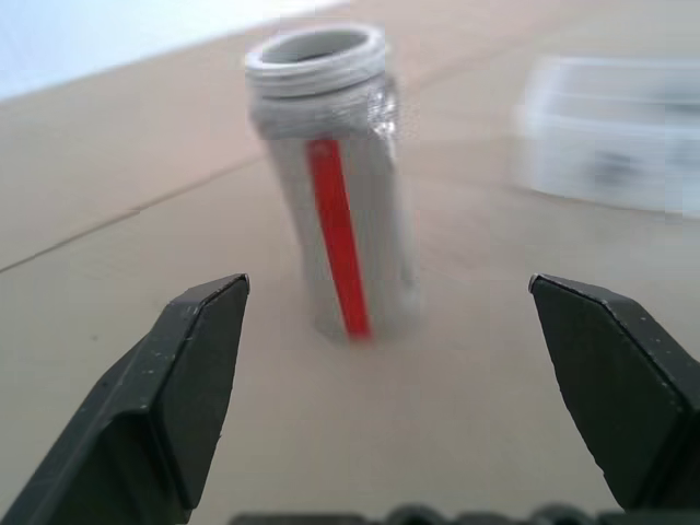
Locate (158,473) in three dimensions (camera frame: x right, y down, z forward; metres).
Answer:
(-0.029, 0.031, 0.064)

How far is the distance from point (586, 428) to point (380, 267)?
0.093 m

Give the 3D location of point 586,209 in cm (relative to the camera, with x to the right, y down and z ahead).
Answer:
(12.5, -2.9, 22.6)

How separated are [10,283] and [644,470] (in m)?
0.286

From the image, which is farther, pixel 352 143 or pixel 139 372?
pixel 352 143

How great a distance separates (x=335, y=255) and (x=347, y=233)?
0.034ft

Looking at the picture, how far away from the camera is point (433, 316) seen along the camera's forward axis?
177 mm

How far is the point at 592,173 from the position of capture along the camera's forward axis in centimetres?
21.9

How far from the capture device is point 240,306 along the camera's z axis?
0.095 m

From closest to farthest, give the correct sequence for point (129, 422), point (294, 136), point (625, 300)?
point (129, 422), point (625, 300), point (294, 136)

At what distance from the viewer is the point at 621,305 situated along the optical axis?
2.99 inches

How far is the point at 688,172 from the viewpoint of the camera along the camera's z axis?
0.197 m

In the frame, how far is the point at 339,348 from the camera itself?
169mm

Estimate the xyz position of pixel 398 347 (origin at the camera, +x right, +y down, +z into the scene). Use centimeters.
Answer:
(1.9, 3.2, 16.7)

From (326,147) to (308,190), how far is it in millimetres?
17

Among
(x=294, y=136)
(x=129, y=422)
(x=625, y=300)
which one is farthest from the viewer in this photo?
(x=294, y=136)

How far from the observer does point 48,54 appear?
0.534 metres

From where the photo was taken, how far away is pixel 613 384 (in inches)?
2.87

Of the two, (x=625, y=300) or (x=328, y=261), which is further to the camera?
(x=328, y=261)

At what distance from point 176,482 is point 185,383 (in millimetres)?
15

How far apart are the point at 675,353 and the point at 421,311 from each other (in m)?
0.116

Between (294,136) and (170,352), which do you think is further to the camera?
(294,136)

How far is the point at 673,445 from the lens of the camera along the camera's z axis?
0.201 ft
